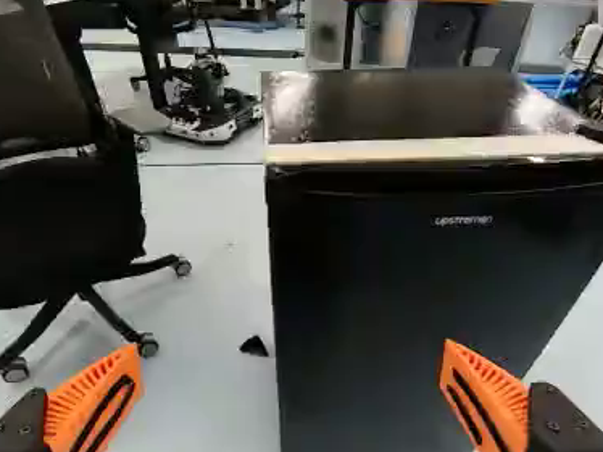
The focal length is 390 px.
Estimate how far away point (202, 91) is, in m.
2.434
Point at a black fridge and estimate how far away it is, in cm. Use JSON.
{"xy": [449, 205], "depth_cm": 44.5}
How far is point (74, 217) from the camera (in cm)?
93.4
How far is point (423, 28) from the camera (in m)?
2.944
